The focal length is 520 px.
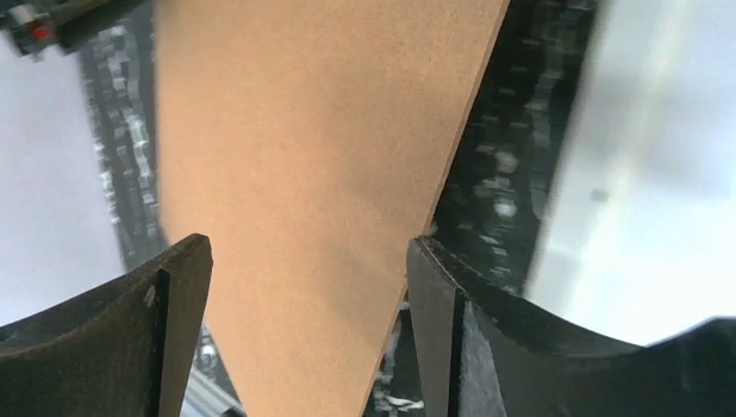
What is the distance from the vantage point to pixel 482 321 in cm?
8.6

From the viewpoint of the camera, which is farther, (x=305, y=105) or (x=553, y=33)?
(x=305, y=105)

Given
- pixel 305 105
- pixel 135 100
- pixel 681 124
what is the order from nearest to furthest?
pixel 681 124 < pixel 305 105 < pixel 135 100

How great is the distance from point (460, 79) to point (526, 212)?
7.5 centimetres

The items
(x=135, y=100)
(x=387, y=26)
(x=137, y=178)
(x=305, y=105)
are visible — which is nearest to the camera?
(x=387, y=26)

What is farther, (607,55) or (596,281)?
(596,281)

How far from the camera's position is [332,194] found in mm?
252

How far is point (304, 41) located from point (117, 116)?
0.29m

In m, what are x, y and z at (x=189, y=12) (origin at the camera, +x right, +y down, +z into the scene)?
(-0.113, -0.124, 0.314)

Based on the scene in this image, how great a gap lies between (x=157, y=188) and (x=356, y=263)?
0.839 ft

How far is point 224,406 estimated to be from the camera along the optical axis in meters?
0.52

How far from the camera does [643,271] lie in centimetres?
20.7

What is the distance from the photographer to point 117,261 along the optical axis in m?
0.59

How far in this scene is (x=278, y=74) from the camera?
0.26 metres

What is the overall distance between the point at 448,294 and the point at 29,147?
1.695 feet

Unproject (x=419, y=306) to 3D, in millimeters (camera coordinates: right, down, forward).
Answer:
(12, 24, 128)

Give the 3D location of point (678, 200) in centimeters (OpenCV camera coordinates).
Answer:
(11.0, -0.3, 19.0)

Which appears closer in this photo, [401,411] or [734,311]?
[734,311]

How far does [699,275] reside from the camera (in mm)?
195

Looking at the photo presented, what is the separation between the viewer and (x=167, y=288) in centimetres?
10.8

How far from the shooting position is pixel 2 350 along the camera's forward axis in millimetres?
63

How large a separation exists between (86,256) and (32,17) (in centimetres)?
37.0

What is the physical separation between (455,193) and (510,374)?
18.6 cm
